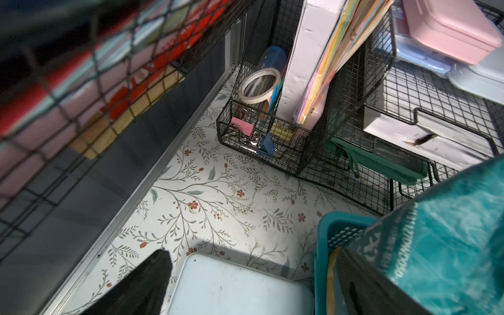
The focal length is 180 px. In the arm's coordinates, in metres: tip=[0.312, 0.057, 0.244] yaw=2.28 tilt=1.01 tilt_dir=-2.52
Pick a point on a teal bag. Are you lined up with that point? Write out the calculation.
Teal bag: at (449, 231)
Going straight down, the gripper lands at: (234, 265)
Offset right in the picture ≈ 0.122 m
Offset up in the picture ≈ 0.012 m
Picture right, in the arm's axes = (cos(yaw), sin(yaw)) = (cos(2.28), sin(2.28)) = (-0.651, 0.759)
Picture up, in the arm's axes = (-sin(yaw), cos(yaw)) = (-0.759, -0.651)
Move = offset right × picture right + offset up × picture up = 0.122 × (-0.651, 0.759) + 0.012 × (-0.759, -0.651) = (-0.089, 0.085) m
Goal = tip + move = (0.312, 0.057) + (-0.089, 0.085) = (0.223, 0.142) m
Distance to move = √((-0.089)² + 0.085²) = 0.123 m
Lined up (within 0.02 m)? 0.123 ≥ 0.02, so no
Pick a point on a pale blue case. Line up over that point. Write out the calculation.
Pale blue case: at (240, 286)
Going straight down, the gripper lands at: (234, 265)
Offset right in the picture ≈ 0.011 m
Offset up in the picture ≈ -0.026 m
Picture right, in the arm's axes = (cos(yaw), sin(yaw)) = (cos(2.28), sin(2.28)) = (-0.651, 0.759)
Picture up, in the arm's axes = (-sin(yaw), cos(yaw)) = (-0.759, -0.651)
Move = offset right × picture right + offset up × picture up = 0.011 × (-0.651, 0.759) + (-0.026) × (-0.759, -0.651) = (0.013, 0.025) m
Goal = tip + move = (0.312, 0.057) + (0.013, 0.025) = (0.325, 0.082) m
Distance to move = √(0.013² + 0.025²) = 0.028 m
Lined up already (within 0.02 m)? 0.028 ≥ 0.02, so no
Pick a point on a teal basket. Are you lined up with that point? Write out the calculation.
Teal basket: at (325, 226)
Going straight down, the gripper lands at: (234, 265)
Offset right in the picture ≈ 0.118 m
Offset up in the picture ≈ 0.041 m
Picture right, in the arm's axes = (cos(yaw), sin(yaw)) = (cos(2.28), sin(2.28)) = (-0.651, 0.759)
Picture up, in the arm's axes = (-sin(yaw), cos(yaw)) = (-0.759, -0.651)
Move = offset right × picture right + offset up × picture up = 0.118 × (-0.651, 0.759) + 0.041 × (-0.759, -0.651) = (-0.108, 0.063) m
Goal = tip + move = (0.312, 0.057) + (-0.108, 0.063) = (0.204, 0.120) m
Distance to move = √((-0.108)² + 0.063²) = 0.125 m
Lined up (within 0.02 m)? 0.125 ≥ 0.02, so no
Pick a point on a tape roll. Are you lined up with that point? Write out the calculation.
Tape roll: at (261, 86)
Going straight down, the gripper lands at: (234, 265)
Offset right in the picture ≈ 0.040 m
Offset up in the picture ≈ 0.309 m
Picture right, in the arm's axes = (cos(yaw), sin(yaw)) = (cos(2.28), sin(2.28)) = (-0.651, 0.759)
Picture up, in the arm's axes = (-sin(yaw), cos(yaw)) = (-0.759, -0.651)
Move = offset right × picture right + offset up × picture up = 0.040 × (-0.651, 0.759) + 0.309 × (-0.759, -0.651) = (-0.261, -0.171) m
Goal = tip + move = (0.312, 0.057) + (-0.261, -0.171) = (0.051, -0.114) m
Distance to move = √((-0.261)² + (-0.171)²) = 0.312 m
Lined up (within 0.02 m)? 0.312 ≥ 0.02, so no
